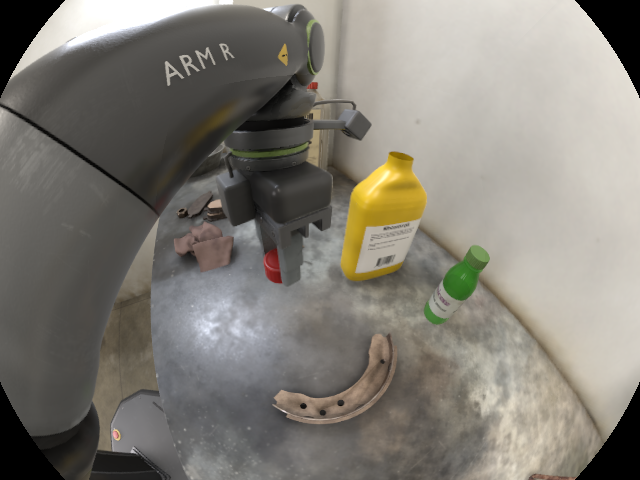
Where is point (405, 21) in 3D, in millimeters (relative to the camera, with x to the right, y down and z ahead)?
(192, -489, 259)

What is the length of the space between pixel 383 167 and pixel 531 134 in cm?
27.5

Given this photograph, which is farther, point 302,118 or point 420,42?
point 420,42

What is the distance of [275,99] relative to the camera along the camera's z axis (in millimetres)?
107

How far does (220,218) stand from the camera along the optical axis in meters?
0.469

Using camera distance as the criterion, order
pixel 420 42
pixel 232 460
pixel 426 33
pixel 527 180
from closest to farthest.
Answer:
pixel 232 460 → pixel 527 180 → pixel 426 33 → pixel 420 42

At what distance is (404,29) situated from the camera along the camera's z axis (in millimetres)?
275

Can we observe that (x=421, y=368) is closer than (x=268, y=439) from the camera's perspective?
No

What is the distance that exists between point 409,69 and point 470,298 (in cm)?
49.9

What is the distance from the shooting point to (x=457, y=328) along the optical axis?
28.0 cm

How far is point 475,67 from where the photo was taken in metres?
0.210

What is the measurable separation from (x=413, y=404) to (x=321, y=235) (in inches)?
13.92

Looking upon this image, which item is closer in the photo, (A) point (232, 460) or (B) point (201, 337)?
(A) point (232, 460)

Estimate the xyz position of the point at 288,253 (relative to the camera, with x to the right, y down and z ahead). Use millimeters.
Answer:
(-28, 12, 188)

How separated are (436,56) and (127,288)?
69.43 inches

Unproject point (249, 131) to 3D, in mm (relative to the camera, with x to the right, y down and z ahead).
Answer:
(-44, -68, 114)

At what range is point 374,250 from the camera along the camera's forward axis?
1.000ft

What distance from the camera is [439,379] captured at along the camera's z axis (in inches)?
8.63

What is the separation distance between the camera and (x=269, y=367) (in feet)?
0.778

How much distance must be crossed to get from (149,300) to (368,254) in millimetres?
1411

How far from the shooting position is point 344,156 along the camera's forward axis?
659mm

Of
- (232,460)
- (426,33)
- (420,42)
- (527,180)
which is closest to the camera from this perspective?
(232,460)

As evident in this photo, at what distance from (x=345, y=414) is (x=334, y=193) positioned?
52.2cm
